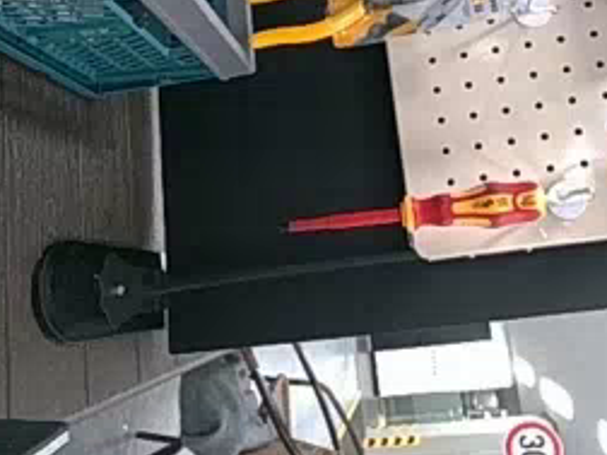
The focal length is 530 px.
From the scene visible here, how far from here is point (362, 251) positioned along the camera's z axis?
51.9cm

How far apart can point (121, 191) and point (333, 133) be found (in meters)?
0.216

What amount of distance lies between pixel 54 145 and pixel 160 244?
17.7 centimetres

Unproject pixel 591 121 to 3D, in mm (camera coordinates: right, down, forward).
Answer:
(254, -93, 442)

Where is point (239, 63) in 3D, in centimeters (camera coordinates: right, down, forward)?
(-5.0, -13.1, 41.4)

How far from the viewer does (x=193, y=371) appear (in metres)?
1.308

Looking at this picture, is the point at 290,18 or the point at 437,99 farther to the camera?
the point at 290,18

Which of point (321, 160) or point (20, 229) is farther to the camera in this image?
point (321, 160)

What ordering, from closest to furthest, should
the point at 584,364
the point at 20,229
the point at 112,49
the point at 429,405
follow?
the point at 20,229 < the point at 112,49 < the point at 584,364 < the point at 429,405

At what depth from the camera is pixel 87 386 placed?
0.431m

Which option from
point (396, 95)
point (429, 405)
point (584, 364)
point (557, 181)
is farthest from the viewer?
point (429, 405)

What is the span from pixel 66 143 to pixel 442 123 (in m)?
0.324

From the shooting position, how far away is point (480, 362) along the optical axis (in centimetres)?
442.8

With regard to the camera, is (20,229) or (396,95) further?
(396,95)

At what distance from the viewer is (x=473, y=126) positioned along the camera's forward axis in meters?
0.462

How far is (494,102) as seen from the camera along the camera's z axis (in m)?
0.460

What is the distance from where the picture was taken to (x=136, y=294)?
19.39 inches

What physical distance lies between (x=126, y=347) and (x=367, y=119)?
31.8 centimetres

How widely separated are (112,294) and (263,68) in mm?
277

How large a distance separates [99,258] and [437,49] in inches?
13.93

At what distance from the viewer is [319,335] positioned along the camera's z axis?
0.514 metres

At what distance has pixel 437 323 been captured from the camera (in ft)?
1.593

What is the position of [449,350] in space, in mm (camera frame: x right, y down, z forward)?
(1270, 1065, 4521)
